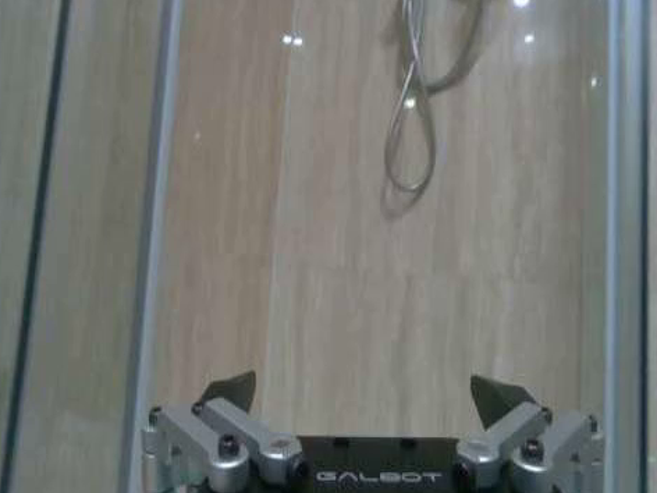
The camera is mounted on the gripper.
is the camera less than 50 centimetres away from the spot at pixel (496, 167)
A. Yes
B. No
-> B.
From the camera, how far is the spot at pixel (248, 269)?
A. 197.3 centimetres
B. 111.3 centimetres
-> B.
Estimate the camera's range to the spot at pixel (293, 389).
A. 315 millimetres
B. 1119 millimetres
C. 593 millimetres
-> B.
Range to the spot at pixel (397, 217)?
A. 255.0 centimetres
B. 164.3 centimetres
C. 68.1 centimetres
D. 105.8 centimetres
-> D.
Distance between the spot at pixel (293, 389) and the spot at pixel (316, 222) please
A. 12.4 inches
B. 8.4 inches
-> A.
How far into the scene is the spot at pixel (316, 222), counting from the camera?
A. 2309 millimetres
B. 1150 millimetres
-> B.
